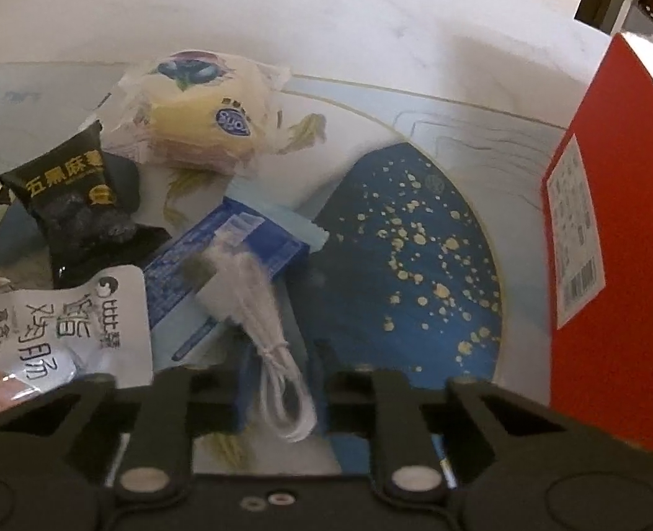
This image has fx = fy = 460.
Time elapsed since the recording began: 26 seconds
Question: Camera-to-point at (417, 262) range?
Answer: Approximately 21.3 cm.

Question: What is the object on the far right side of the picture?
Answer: It is a red box with a white label on its side.

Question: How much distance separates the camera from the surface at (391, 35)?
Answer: Approximately 34.6 cm.

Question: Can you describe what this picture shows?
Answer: A black gripper is held over a bundled white cable on a patterned surface, with several packaged items and a red box around it.

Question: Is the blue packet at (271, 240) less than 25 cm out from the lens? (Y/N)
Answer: Y.

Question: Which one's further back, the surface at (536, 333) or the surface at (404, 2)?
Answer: The surface at (404, 2).

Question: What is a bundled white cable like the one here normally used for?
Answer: Charging or connecting electronic devices

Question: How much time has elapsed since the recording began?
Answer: 26 seconds

